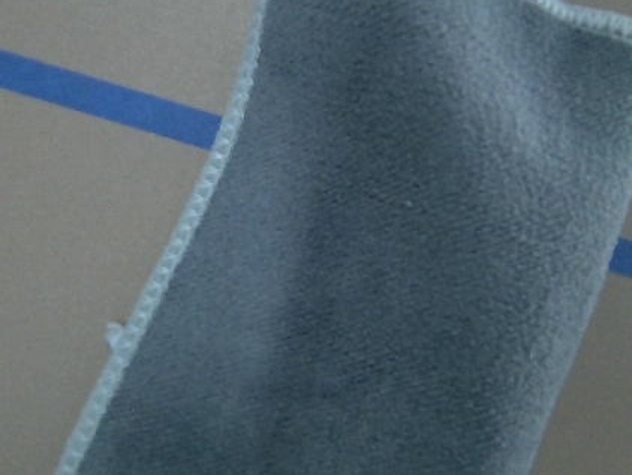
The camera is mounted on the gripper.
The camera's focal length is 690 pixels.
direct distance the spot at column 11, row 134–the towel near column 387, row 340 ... 11.1 centimeters
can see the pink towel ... N
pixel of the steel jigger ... no steel jigger visible
